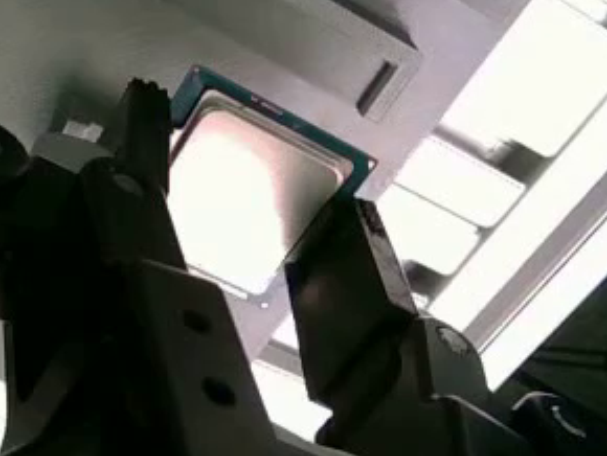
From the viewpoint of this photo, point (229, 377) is 3.3 in away.
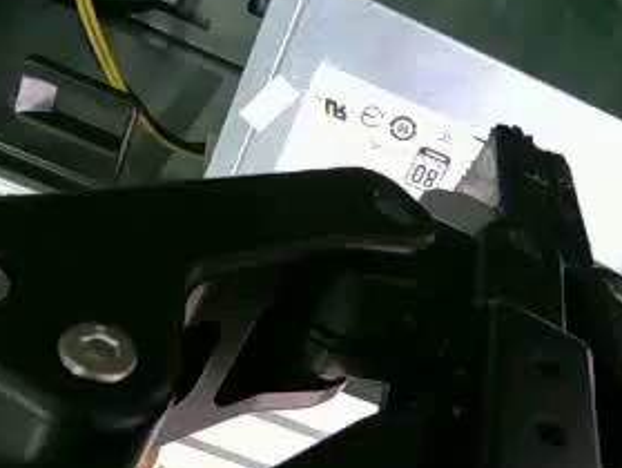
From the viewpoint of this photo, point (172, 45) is 14.8 in away.
